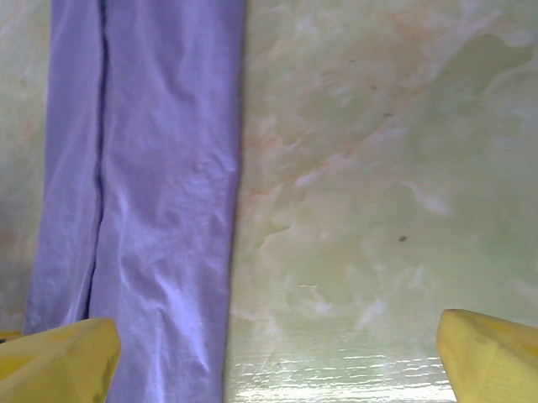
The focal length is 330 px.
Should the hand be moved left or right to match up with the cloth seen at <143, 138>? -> left
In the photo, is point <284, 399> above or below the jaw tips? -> below
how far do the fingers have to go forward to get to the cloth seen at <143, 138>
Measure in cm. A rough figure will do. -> 19
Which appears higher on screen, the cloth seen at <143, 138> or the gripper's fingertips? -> the cloth seen at <143, 138>
